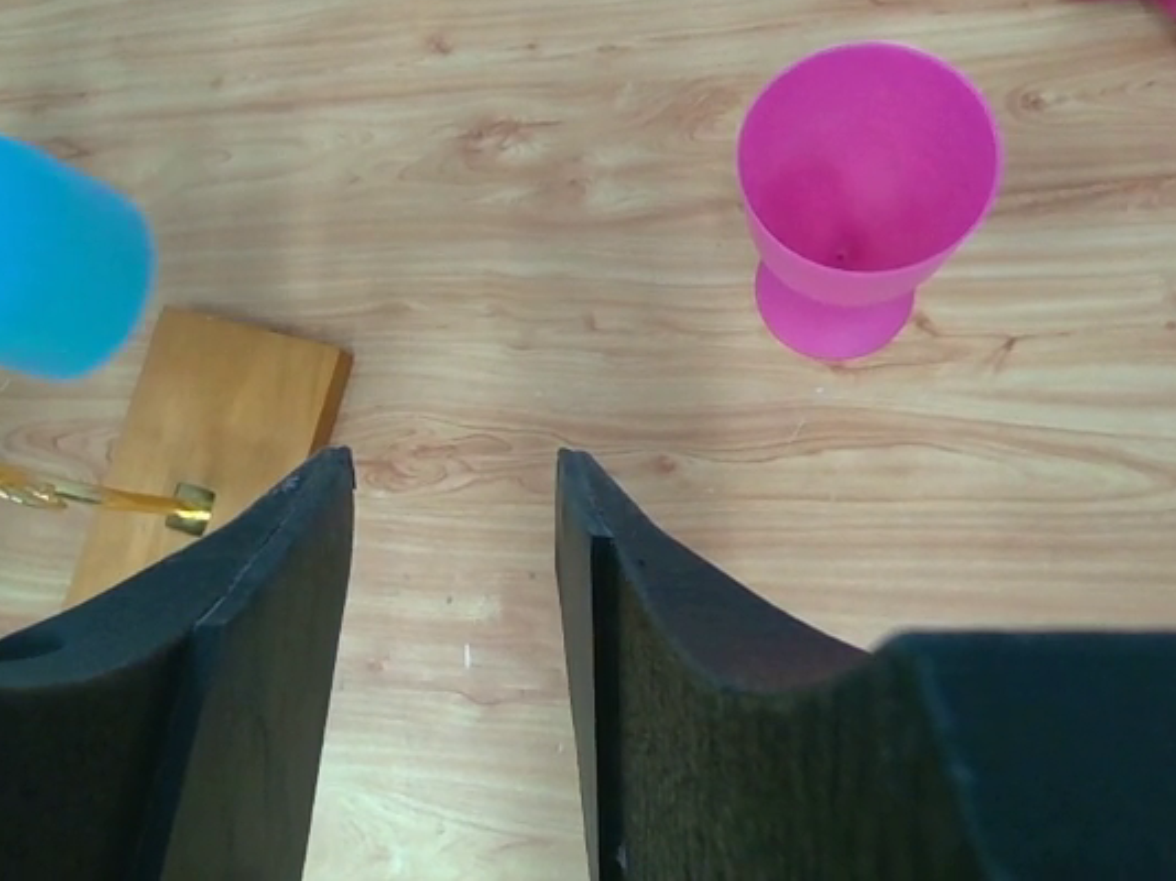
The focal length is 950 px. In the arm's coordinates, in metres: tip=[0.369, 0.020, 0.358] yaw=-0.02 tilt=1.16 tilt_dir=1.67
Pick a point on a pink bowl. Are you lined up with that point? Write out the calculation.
Pink bowl: at (870, 153)
Where the gripper would land if it went straight down: (665, 572)
Error right in the picture: about 0.099 m
Error up in the picture: about 0.156 m
Picture right, in the arm's axes = (cos(yaw), sin(yaw)) = (cos(-0.02), sin(-0.02)) = (1.000, -0.020)
Picture up, in the arm's axes = (-sin(yaw), cos(yaw)) = (0.020, 1.000)
Move = error right * picture right + error up * picture up = 0.099 * (1.000, -0.020) + 0.156 * (0.020, 1.000) = (0.102, 0.154) m
New position = tip + move = (0.369, 0.020) + (0.102, 0.154) = (0.471, 0.174) m
Length of the move = sqrt(0.102^2 + 0.154^2) = 0.185 m
Lined up (within 0.02 m)? 0.185 >= 0.02, so no
